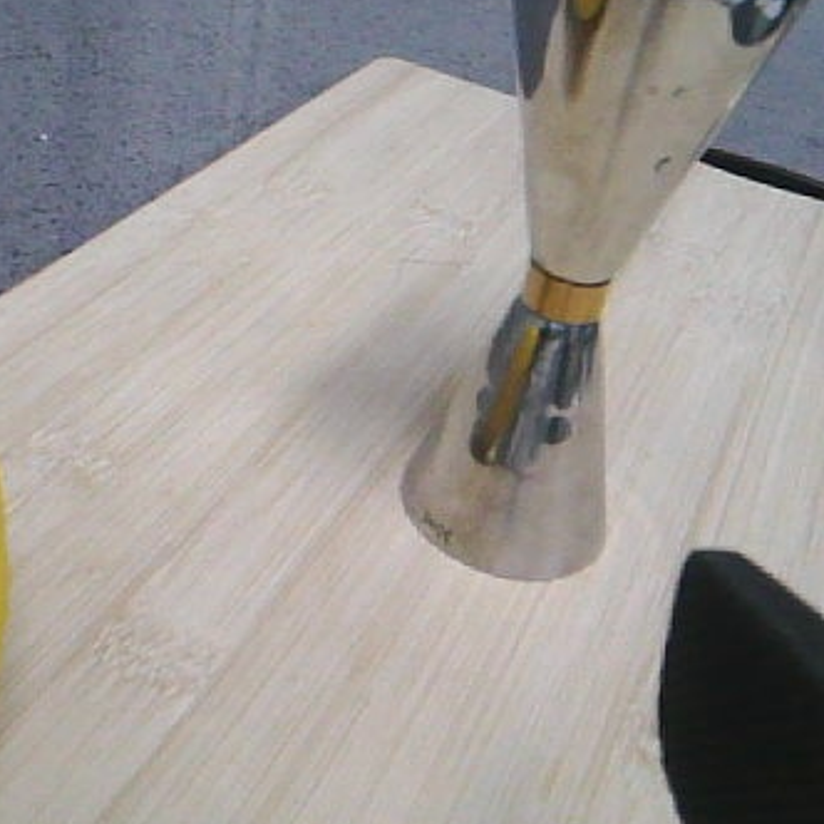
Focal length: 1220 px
The range from the camera to the jigger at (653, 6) is 169 millimeters.
The off-center distance of the jigger from the gripper centerline is 48 millimeters right.
